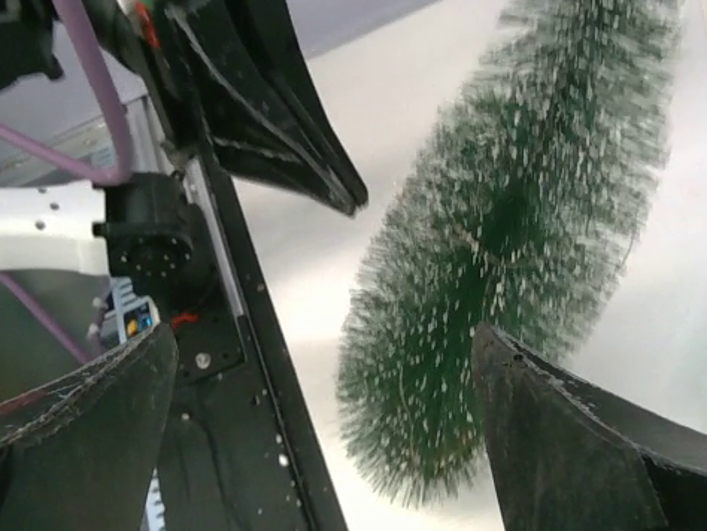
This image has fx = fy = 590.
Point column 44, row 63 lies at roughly 29.8 cm from the camera.
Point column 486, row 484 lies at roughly 44.3 cm from the camera.
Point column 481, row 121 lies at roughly 21.8 cm from the camera.
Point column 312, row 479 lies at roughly 47.5 cm from the camera.
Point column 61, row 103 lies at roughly 71.2 cm from the camera.
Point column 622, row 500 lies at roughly 7.5 cm from the camera.
